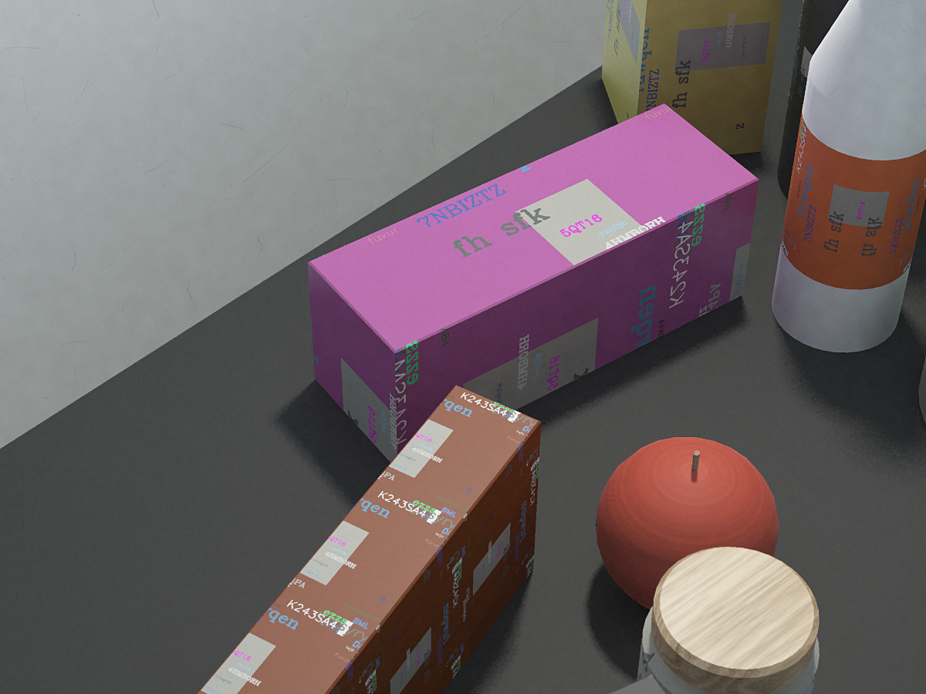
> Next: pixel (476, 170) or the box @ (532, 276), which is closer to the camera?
box @ (532, 276)
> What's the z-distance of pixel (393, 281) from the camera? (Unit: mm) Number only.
857
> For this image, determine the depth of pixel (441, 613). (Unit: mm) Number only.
756
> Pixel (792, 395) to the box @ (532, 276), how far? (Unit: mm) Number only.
141
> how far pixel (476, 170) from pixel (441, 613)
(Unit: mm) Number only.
331
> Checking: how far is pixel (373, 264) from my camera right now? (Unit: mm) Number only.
865
